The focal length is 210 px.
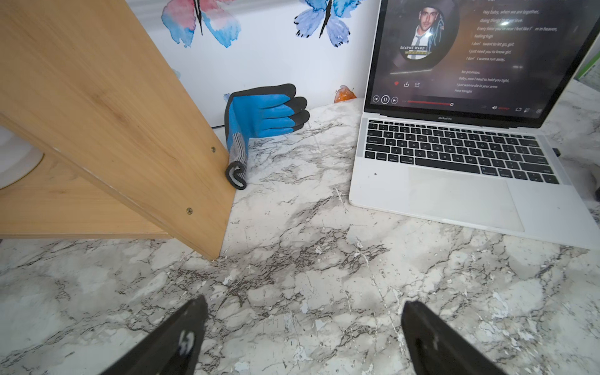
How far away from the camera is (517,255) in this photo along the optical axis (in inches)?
10.01

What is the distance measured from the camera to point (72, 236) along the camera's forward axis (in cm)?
22.9

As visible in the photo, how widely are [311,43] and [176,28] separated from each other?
233 millimetres

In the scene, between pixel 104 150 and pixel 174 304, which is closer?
pixel 104 150

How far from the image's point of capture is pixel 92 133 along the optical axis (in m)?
0.162

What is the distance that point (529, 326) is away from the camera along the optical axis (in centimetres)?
21.4

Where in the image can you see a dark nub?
[556,152]

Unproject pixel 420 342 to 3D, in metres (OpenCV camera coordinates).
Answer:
(0.045, 0.055, 0.081)

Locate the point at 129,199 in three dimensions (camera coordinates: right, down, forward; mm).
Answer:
(-153, 7, 185)

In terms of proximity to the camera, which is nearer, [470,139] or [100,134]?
[100,134]

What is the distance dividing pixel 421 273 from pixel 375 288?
0.059 m

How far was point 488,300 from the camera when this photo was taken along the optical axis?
229 mm

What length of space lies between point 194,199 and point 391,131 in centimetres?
34.3

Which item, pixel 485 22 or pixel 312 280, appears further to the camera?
pixel 485 22

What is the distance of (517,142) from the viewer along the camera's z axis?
1.154 feet

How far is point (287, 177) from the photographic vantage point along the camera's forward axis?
35.5cm

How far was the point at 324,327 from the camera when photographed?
226mm

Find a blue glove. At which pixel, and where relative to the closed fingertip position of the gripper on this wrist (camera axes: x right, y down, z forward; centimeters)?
(263, 113), offset (-7.0, -18.0, 27.8)

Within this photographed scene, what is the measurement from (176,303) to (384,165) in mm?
342
